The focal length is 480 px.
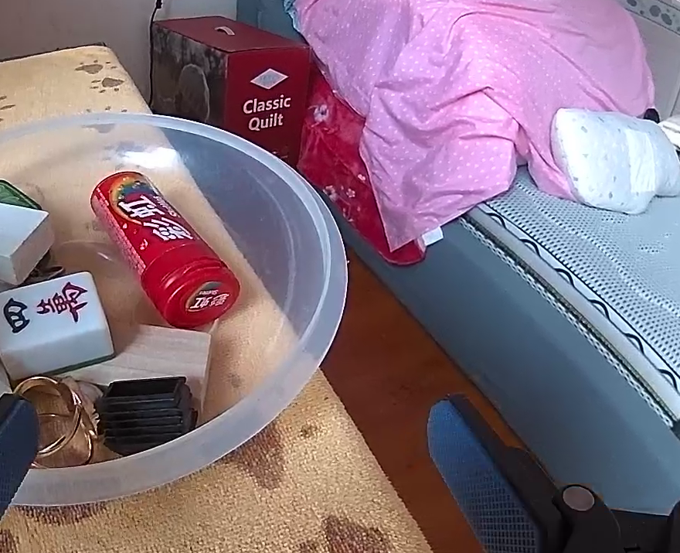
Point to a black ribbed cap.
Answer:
(149, 411)

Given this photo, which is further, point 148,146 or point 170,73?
point 170,73

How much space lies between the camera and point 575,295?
2.815ft

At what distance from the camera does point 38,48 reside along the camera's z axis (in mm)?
1201

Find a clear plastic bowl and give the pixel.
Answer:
(311, 210)

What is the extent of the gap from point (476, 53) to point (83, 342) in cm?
99.7

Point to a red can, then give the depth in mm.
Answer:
[168,249], 179 mm

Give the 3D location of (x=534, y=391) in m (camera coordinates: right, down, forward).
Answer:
(0.431, 0.245, 0.958)

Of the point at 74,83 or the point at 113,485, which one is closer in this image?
the point at 113,485

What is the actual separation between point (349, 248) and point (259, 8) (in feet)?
2.89

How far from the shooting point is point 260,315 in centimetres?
20.5

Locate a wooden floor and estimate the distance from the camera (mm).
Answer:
[396, 380], 1093 mm

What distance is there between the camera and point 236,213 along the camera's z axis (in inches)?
9.76

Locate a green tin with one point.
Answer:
(2, 195)

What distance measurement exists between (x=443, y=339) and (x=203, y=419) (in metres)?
1.05

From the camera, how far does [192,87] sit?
4.105 feet

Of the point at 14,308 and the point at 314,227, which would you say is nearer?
the point at 14,308

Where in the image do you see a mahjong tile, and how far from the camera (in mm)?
(52, 319), 135 mm

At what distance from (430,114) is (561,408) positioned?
0.69 m

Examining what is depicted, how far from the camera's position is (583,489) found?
7.6 cm

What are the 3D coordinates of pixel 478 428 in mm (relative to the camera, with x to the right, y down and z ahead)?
(31, 33, 98)

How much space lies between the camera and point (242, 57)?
112.8 centimetres

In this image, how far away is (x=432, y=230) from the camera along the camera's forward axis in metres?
1.09
